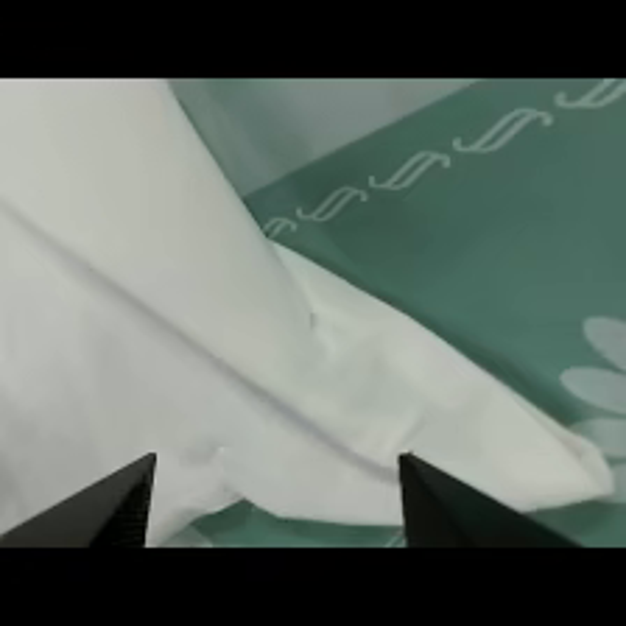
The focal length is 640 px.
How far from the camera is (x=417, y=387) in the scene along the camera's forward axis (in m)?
0.267

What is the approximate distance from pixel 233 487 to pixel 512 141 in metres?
0.213

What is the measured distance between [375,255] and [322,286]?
2.9cm

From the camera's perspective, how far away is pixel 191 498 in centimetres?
35.7

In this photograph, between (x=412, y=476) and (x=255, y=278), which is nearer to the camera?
(x=412, y=476)

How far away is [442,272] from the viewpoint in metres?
0.250

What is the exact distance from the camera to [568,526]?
0.242 metres

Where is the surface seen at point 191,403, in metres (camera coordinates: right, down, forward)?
(-0.042, 0.029, 0.332)

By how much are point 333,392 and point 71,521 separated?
0.165 meters

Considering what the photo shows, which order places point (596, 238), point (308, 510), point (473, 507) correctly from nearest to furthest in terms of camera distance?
point (473, 507), point (596, 238), point (308, 510)

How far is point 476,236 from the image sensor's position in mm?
239

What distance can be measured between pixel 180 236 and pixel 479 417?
154 millimetres

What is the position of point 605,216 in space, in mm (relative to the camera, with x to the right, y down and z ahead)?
(110, -44, 213)

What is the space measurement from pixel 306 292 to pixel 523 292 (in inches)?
3.69

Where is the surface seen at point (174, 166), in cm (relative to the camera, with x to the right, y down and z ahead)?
(-4.4, -8.3, 29.2)

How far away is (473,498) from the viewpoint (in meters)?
0.158

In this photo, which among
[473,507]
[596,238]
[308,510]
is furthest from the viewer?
[308,510]

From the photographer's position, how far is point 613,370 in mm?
225

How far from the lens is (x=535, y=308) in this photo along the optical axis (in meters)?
0.234

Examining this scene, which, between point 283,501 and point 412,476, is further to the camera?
point 283,501

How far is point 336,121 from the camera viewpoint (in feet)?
0.849

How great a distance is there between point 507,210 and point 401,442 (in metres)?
0.103

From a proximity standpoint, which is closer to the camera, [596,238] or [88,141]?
[596,238]
